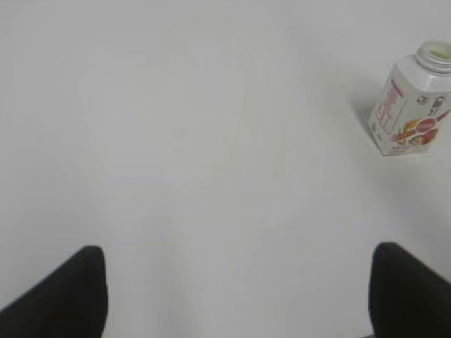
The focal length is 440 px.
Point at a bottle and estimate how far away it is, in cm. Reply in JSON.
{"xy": [424, 86], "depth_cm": 40.1}
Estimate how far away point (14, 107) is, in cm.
48.4
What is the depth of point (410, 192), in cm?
43.2
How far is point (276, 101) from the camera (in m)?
0.512
